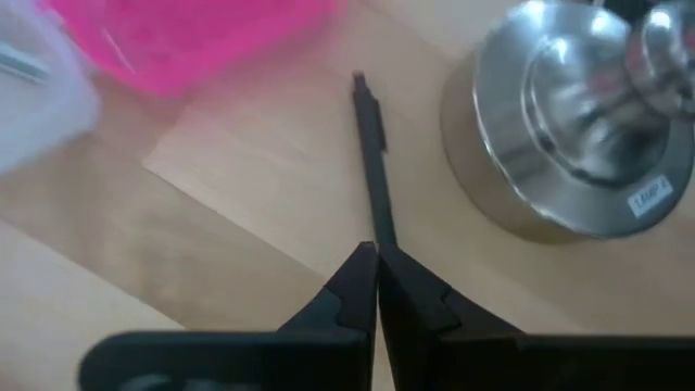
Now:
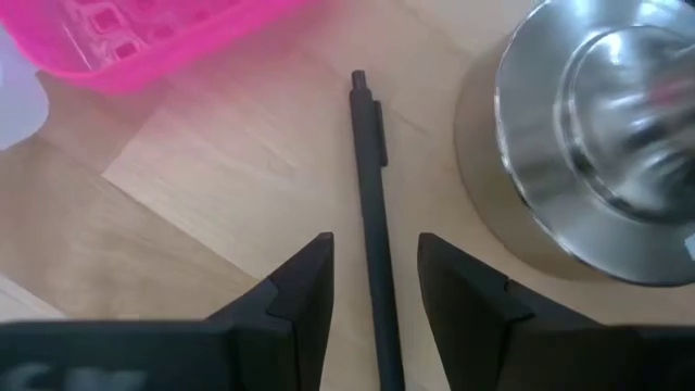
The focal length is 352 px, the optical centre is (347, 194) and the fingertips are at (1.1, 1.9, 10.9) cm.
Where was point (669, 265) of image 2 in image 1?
[621, 219]
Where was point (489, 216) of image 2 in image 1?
[474, 192]
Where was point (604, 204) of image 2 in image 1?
[567, 175]
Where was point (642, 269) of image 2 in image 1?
[603, 224]
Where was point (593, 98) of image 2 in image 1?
[549, 91]
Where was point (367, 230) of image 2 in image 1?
[373, 207]
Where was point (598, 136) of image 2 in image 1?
[557, 121]
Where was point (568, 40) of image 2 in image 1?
[526, 47]
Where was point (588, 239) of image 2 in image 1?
[559, 205]
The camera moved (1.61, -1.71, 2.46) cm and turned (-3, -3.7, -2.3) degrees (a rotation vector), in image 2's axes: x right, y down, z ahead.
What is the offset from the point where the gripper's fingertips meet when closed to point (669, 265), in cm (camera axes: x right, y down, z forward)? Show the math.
Same point in image 1: (621, 219)
Lens distortion: small
Without the rotation = (621, 219) rotated by (3, 3.7, 2.3) degrees = (658, 213)
Parallax in y = 213 - 265 = -52 px
Pixels from centre = 213 - 194 = 19 px
Depth = (focal length × move down - pixels from centre × move ahead) / parallax = (352 × (-1.71) - 19 × 2.46) / (-52) = (-601.92 - 46.74) / (-52) = -648.66 / (-52) = 12.5 cm
Right of the camera ≈ 11.6 cm
Down from the camera ≈ 2.6 cm
From the fingertips = (right, down, depth) - fingertips = (11.6, 2.6, 12.5) - (1.1, 1.9, 10.9) = (10.5, 0.7, 1.6) cm
Is that point where the fingertips would close? no
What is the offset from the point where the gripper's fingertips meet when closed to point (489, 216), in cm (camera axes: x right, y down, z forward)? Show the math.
Same point in image 1: (474, 192)
Lens distortion: small
Without the rotation = (474, 192) rotated by (3, 3.7, 2.3) degrees = (501, 179)
Parallax in y = 179 - 216 = -37 px
Pixels from centre = 179 - 194 = -15 px
Depth = (focal length × move down - pixels from centre × move ahead) / parallax = (352 × (-1.71) - (-15) × 2.46) / (-37) = (-601.92 - (-36.9)) / (-37) = -565.02 / (-37) = 15.3 cm
Right of the camera = (x - centre x) × depth / focal length = (489 - 347) × 15.3 / 352 = 6.2 cm
Down from the camera = (y - centre y) × depth / focal length = (216 - 194) × 15.3 / 352 = 1.0 cm
From the fingertips = (right, down, depth) - fingertips = (6.2, 1.0, 15.3) - (1.1, 1.9, 10.9) = (5.1, -0.9, 4.4) cm
Is that point where the fingertips would close? no
